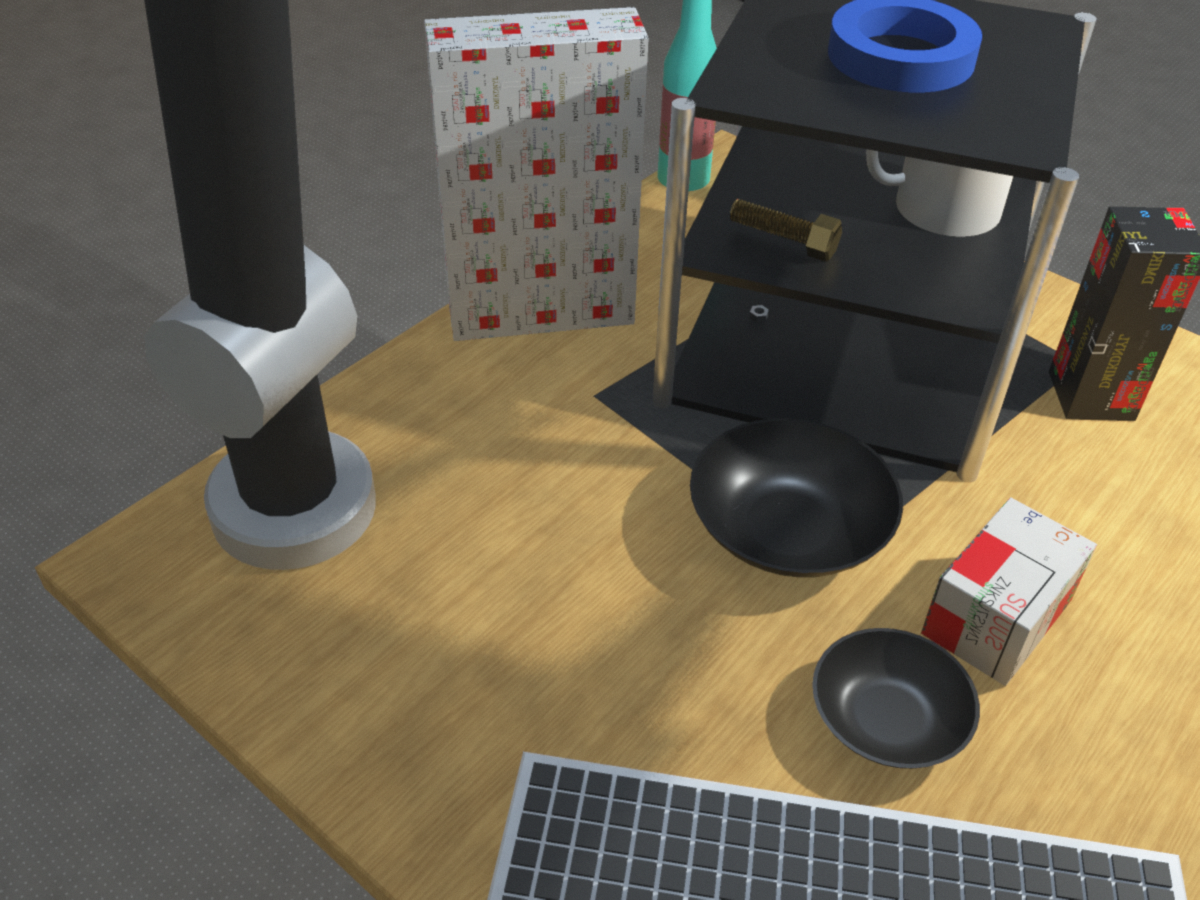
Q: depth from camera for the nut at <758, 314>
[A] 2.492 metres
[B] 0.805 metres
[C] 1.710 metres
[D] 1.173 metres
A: [D]
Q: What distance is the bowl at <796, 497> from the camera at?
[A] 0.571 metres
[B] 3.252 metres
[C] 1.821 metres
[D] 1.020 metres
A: [D]
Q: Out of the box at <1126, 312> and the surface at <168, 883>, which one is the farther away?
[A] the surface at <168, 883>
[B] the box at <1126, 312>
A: [A]
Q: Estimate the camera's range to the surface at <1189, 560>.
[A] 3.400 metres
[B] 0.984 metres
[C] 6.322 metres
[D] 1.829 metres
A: [B]
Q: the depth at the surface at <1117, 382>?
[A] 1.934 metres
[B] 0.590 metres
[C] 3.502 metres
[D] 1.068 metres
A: [D]
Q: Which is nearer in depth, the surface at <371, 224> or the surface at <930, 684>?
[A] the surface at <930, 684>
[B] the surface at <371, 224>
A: [A]
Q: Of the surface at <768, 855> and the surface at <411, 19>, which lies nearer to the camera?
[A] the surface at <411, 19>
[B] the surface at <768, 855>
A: [B]
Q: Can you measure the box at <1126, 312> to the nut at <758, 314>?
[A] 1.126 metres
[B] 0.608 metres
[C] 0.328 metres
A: [C]
